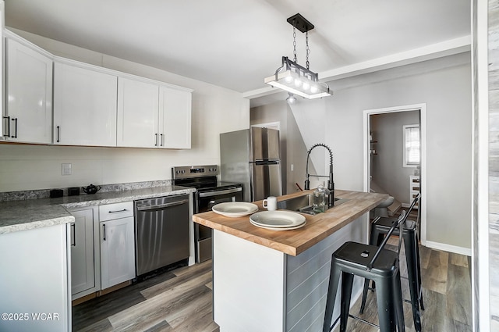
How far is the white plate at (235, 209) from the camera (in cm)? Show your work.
Endpoints: (211, 209), (258, 209)
Real span ~ 34.3 cm
Span in the image = 258 - 211 = 47 px
Focal length ~ 230 px
Distance = focal length * real span / span in the image = 230 * 34.3 / 47 = 167.9 cm
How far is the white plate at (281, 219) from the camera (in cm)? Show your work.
Endpoints: (249, 219), (306, 219)
Real span ~ 35.7 cm
Span in the image = 306 - 249 = 57 px
Distance = focal length * real span / span in the image = 230 * 35.7 / 57 = 144.1 cm
